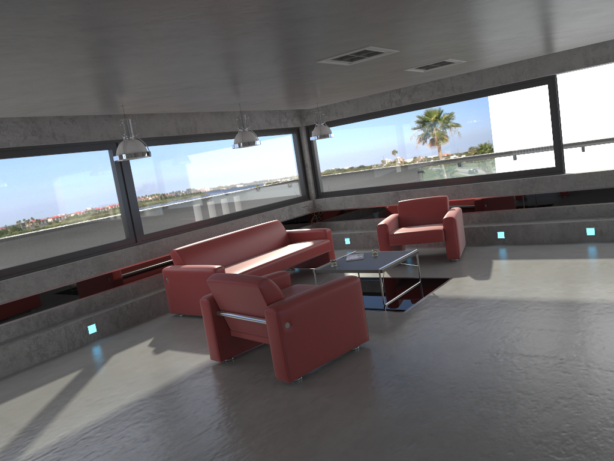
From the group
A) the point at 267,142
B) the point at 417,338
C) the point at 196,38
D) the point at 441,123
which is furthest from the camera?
the point at 267,142

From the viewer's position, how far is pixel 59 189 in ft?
22.2

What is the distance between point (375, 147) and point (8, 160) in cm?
615

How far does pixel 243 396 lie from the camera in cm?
427

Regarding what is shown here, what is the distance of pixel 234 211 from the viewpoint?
9267 millimetres

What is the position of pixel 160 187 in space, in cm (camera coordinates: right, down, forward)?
(-221, -65, 804)

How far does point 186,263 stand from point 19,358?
2223 millimetres

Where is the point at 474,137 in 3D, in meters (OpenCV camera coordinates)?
(2.81, -1.55, 8.91)

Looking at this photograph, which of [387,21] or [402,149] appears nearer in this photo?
[387,21]

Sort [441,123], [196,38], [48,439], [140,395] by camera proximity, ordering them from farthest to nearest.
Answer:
[441,123], [140,395], [48,439], [196,38]

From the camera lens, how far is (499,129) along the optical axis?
865 cm

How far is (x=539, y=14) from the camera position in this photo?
4.28 meters

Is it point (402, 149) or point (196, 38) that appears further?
point (402, 149)

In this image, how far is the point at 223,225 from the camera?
29.0 feet

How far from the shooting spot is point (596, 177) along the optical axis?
7793 mm

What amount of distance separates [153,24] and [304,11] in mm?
875

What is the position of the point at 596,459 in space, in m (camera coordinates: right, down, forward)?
(1.53, 1.20, 2.80)

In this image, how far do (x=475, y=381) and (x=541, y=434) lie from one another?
0.81m

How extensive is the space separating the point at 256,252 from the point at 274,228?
654 millimetres

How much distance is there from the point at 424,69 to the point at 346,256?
2580 mm

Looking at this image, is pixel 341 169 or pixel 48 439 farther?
pixel 341 169

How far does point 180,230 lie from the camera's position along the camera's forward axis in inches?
324

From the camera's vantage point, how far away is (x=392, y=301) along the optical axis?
6268 millimetres
